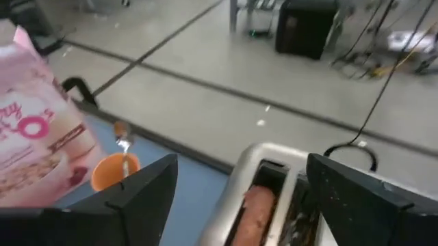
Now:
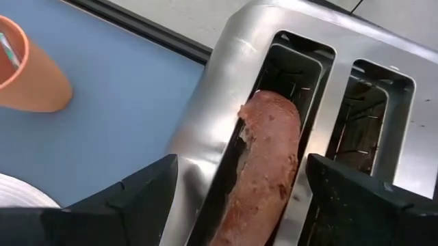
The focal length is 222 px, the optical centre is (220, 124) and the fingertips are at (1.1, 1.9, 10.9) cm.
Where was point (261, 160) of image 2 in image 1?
[250, 212]
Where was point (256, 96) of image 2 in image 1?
[253, 187]
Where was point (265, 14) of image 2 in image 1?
[256, 151]
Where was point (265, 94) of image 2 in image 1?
[257, 186]
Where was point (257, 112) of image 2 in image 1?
[252, 193]
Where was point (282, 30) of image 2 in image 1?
[264, 158]
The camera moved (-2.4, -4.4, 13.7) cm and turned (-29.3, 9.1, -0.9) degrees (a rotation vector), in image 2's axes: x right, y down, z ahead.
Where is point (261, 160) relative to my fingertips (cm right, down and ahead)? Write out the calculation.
In image 1: (250, 212)
Lens distortion: small
With the camera's turn undone = (250, 212) rotated by (29.3, -9.1, 0.9) degrees = (213, 94)
Disparity in y = 94 - 160 = -66 px
Pixels from centre = 94 - 124 = -30 px
Depth = (focal length · move down - pixels from centre · move ahead) / disparity = (222 · (-4.4) - (-30) · 13.7) / (-66) = (-976.8 - (-411)) / (-66) = -565.8 / (-66) = 8.6 cm
Right of the camera = (x - centre x) · depth / focal length = (261 - 220) · 8.6 / 222 = 1.6 cm
Down from the camera = (y - centre y) · depth / focal length = (160 - 124) · 8.6 / 222 = 1.4 cm
From the fingertips = (right, down, depth) - fingertips = (1.6, 1.4, 8.6) - (1.1, 1.9, 10.9) = (0.5, -0.5, -2.3) cm
Between the fingers? maybe
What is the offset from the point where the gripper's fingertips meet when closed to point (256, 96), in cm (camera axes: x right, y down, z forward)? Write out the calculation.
In image 1: (253, 187)
Lens distortion: small
With the camera's turn undone = (253, 187) rotated by (29.3, -9.1, 0.9) degrees = (216, 71)
Disparity in x = 216 - 256 = -40 px
Pixels from centre = 216 - 220 = -4 px
Depth = (focal length · move right - pixels from centre · move ahead) / disparity = (222 · (-2.4) - (-4) · 13.7) / (-40) = (-532.8 - (-54.8)) / (-40) = -478 / (-40) = 11.9 cm
Right of the camera = (x - centre x) · depth / focal length = (256 - 220) · 11.9 / 222 = 1.9 cm
Down from the camera = (y - centre y) · depth / focal length = (96 - 124) · 11.9 / 222 = -1.5 cm
From the fingertips = (right, down, depth) - fingertips = (1.9, -1.5, 11.9) - (1.1, 1.9, 10.9) = (0.8, -3.4, 1.0) cm
Between the fingers? no
